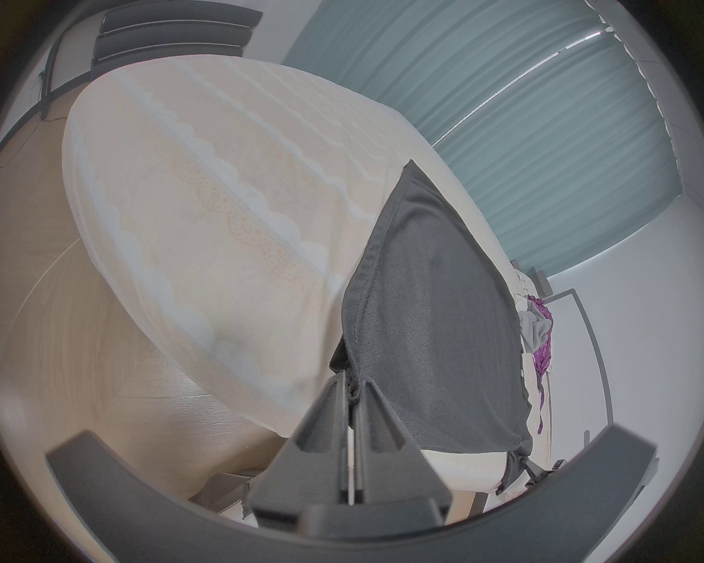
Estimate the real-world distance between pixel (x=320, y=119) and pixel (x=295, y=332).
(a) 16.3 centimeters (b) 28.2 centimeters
b
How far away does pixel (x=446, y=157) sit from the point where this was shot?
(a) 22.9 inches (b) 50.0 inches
b
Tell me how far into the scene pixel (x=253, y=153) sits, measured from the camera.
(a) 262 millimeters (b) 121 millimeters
b
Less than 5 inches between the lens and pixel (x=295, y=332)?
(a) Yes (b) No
a
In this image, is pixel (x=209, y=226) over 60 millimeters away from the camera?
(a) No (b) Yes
b
